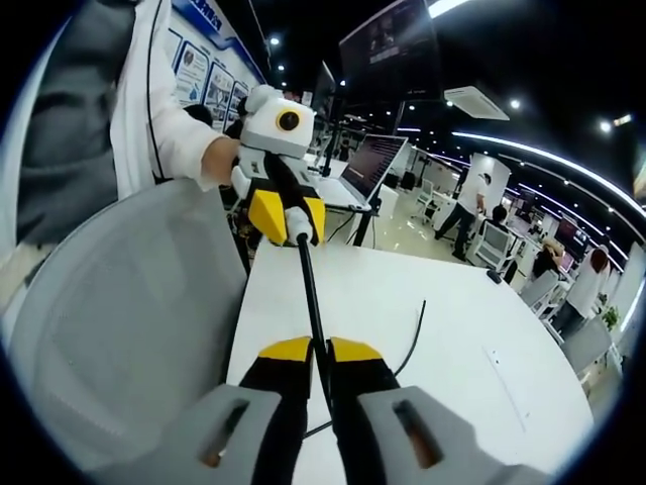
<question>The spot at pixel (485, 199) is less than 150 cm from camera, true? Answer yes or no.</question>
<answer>no</answer>
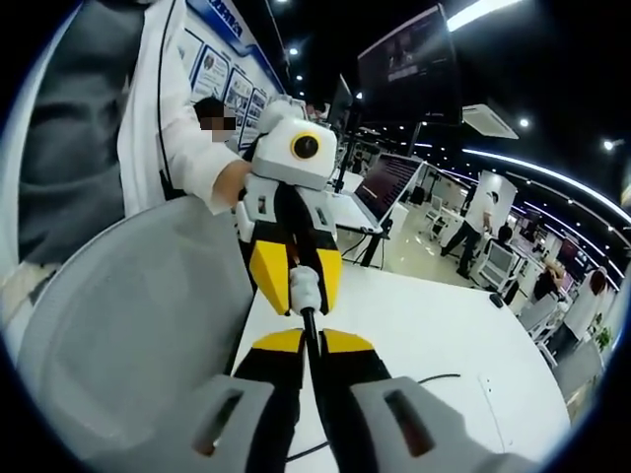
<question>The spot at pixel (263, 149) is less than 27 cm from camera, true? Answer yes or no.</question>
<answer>yes</answer>
